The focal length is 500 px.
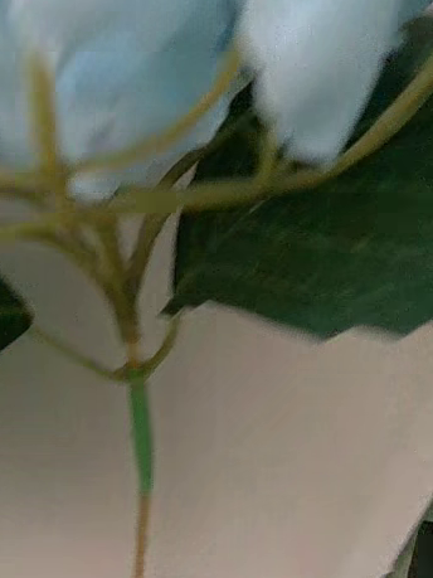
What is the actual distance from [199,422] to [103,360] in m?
0.031

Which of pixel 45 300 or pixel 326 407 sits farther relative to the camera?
pixel 326 407

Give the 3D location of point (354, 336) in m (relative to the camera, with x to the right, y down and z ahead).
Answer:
(0.037, 0.013, 0.134)

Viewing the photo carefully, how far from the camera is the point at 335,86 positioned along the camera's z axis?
0.066m

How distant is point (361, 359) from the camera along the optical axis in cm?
13.7

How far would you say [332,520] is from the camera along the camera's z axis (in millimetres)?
152

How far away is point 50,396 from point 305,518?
8.6cm

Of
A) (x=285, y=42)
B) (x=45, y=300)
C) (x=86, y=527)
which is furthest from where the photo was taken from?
(x=86, y=527)

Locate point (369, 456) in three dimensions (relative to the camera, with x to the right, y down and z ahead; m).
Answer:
(0.045, 0.050, 0.148)

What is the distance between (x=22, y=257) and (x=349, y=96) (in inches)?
2.90

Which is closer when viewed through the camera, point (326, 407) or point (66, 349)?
point (66, 349)

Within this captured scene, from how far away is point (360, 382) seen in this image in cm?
13.9

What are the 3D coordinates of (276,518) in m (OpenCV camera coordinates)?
(0.018, 0.068, 0.146)

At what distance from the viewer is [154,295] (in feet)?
0.379

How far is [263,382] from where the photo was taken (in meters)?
0.131

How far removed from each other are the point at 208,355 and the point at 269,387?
0.020 m

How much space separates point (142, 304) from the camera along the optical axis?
11.6 centimetres

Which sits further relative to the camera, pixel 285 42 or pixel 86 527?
pixel 86 527

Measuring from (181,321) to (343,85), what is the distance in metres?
0.069

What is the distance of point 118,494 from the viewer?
0.130m

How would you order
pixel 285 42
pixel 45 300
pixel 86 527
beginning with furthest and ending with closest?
pixel 86 527
pixel 45 300
pixel 285 42

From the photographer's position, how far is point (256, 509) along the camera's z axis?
14.3 cm

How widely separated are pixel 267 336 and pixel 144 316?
0.106 ft
